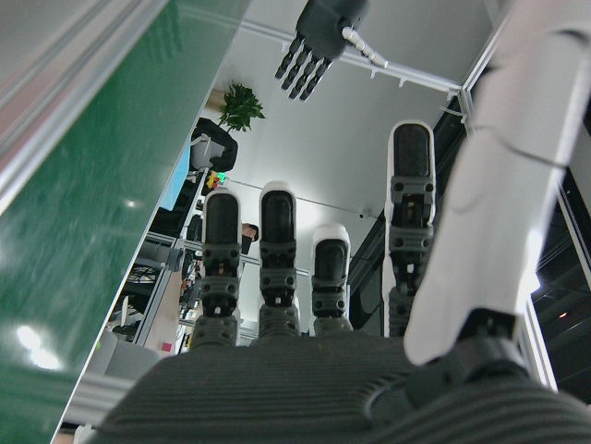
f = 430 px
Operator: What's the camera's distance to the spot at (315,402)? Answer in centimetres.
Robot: approximately 8.1cm
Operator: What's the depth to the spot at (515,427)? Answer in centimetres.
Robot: approximately 6.5cm
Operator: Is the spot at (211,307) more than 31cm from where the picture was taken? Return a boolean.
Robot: false
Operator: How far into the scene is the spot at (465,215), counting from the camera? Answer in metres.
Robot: approximately 0.081m
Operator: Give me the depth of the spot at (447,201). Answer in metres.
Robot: approximately 0.087m
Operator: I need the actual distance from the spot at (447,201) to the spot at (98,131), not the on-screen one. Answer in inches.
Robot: approximately 11.7in
